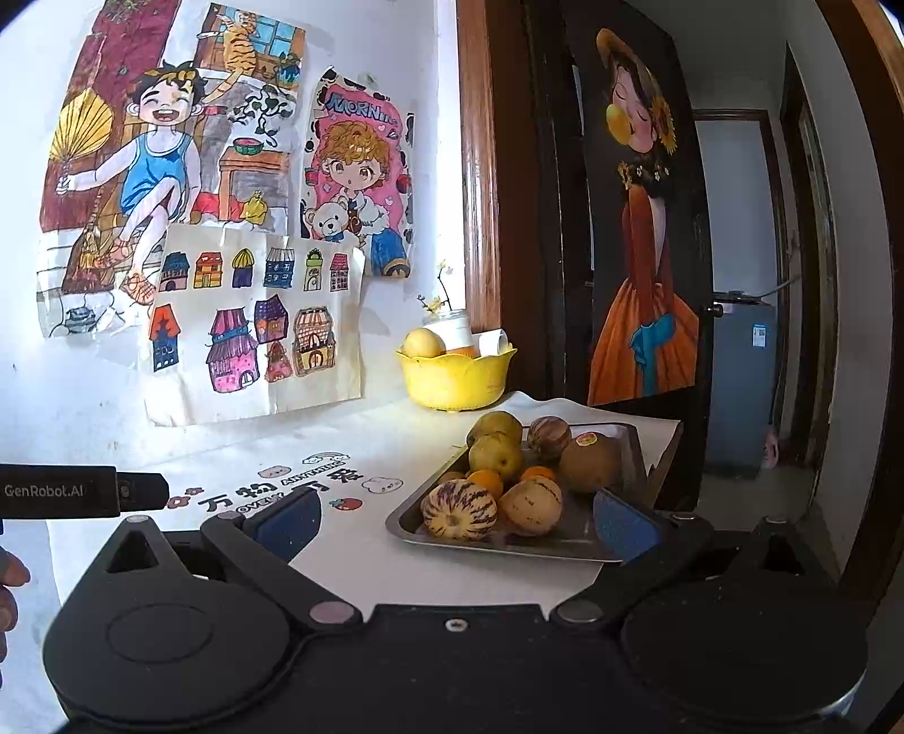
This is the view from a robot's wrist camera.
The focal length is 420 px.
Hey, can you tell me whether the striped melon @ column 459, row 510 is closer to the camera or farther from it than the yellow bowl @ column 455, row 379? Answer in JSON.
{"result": "closer"}

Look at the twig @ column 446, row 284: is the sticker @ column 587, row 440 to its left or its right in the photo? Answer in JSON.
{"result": "right"}

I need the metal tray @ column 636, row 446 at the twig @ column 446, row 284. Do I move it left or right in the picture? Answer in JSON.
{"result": "left"}

